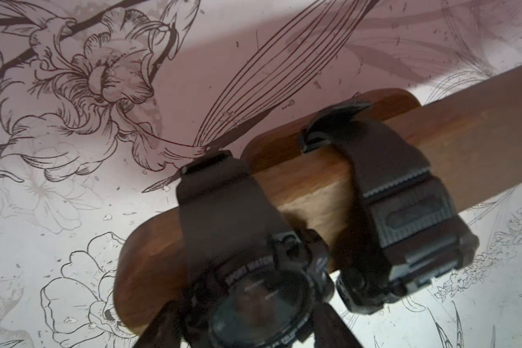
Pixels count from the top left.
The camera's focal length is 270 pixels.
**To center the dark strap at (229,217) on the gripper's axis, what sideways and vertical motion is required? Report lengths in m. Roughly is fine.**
It's 0.01 meters left and 0.04 meters up.

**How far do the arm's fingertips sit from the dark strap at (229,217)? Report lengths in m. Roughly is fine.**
It's 0.04 meters.

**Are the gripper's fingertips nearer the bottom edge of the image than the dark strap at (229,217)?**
Yes.

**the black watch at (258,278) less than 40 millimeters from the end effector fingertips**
yes

